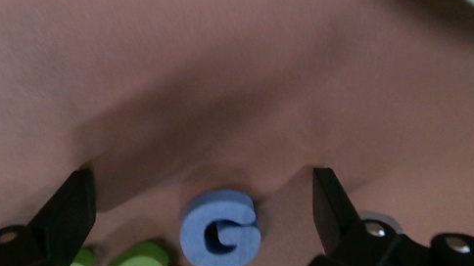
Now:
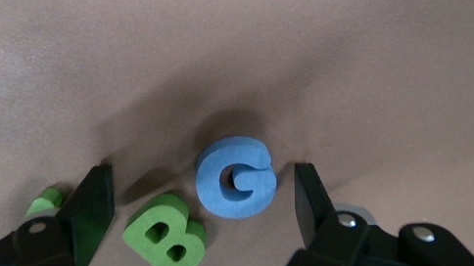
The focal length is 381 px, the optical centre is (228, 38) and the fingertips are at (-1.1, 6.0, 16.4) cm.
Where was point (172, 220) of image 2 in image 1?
out of view
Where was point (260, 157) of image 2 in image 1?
[245, 213]
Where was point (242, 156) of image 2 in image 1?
[227, 212]
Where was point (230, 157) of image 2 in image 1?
[215, 213]
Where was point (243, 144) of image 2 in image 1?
[228, 199]
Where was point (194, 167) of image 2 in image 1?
[179, 220]
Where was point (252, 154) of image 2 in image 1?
[236, 209]
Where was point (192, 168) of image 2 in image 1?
[176, 219]
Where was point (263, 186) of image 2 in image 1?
[248, 241]
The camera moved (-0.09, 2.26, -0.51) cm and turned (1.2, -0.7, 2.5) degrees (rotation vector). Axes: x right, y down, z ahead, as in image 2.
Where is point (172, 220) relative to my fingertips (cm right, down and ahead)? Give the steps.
Match in image 1: out of view, so can't triangulate
Depth by eye ≈ 14.9 cm
Right of the camera = (x − centre x) × depth ÷ focal length = (172 − 228) × 14.9 ÷ 381 = -2.2 cm
Down from the camera = (y − centre y) × depth ÷ focal length = (220 − 38) × 14.9 ÷ 381 = 7.1 cm
Offset = (right, down, depth) − fingertips = (-2.2, 7.1, 14.9) − (-1.1, 6.0, 16.4) = (-1.1, 1.1, -1.5) cm
Would the fingertips close on that exact spot? maybe
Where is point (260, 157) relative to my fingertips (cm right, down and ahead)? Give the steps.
Match in image 1: (245, 213)
Lens distortion: small
Corrected for the turn = (245, 213) rotated by (-1.2, 0.7, -2.5) degrees = (258, 222)
Shift in y = 222 − 157 = 65 px
Pixels from centre = 222 − 38 = 184 px
Depth = (focal length × move down − pixels from centre × move ahead) ÷ shift = (381 × 2.26 − 184 × (-0.51)) ÷ 65 = (861.06 − (-93.84)) ÷ 65 = 954.9 ÷ 65 = 14.7 cm
Right of the camera = (x − centre x) × depth ÷ focal length = (260 − 228) × 14.7 ÷ 381 = 1.2 cm
Down from the camera = (y − centre y) × depth ÷ focal length = (157 − 38) × 14.7 ÷ 381 = 4.6 cm
Offset = (right, down, depth) − fingertips = (1.2, 4.6, 14.7) − (-1.1, 6.0, 16.4) = (2.3, -1.4, -1.7) cm
Would the fingertips close on that exact spot? maybe
